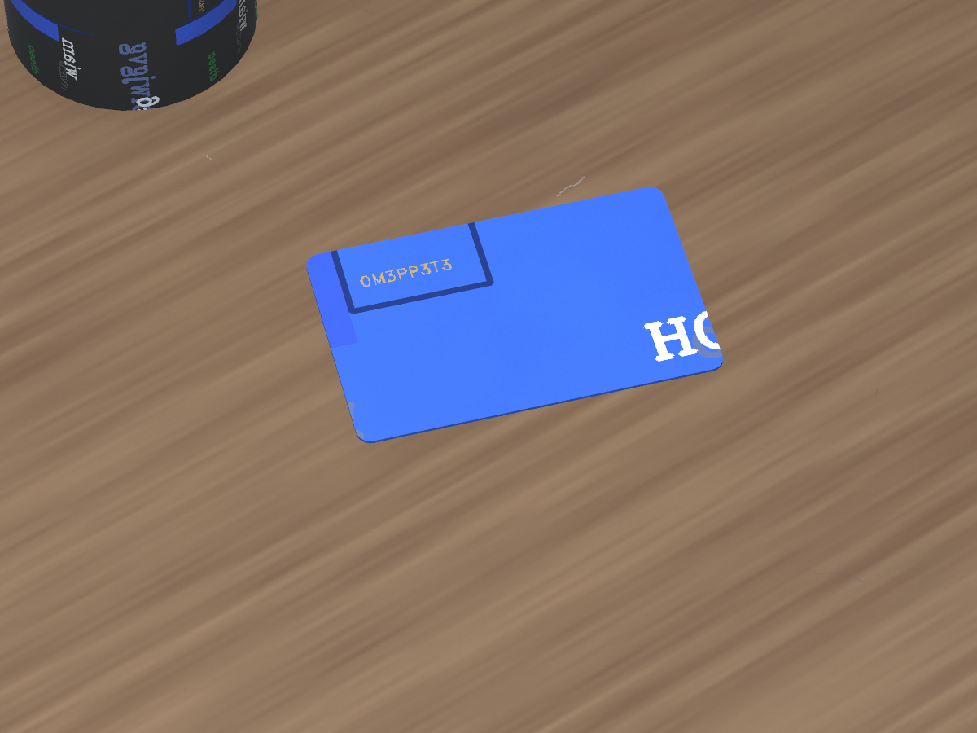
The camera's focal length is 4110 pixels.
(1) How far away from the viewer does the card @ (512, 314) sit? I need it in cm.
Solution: Approx. 94.4 cm
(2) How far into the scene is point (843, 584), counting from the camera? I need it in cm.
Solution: Approx. 90.4 cm
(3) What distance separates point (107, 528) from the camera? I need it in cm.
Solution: Approx. 90.9 cm
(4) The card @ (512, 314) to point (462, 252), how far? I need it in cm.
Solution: Approx. 2.1 cm
